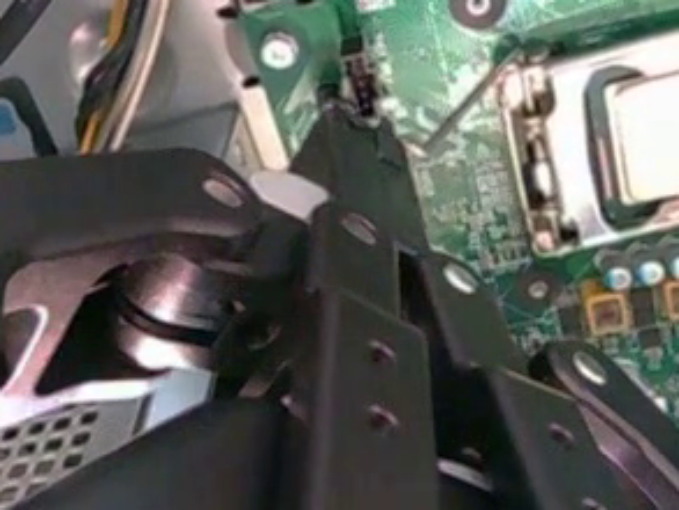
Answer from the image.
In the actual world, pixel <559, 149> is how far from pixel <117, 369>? 126 millimeters
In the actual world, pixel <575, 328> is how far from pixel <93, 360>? 159 millimeters
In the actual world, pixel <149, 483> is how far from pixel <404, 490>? 21 millimeters
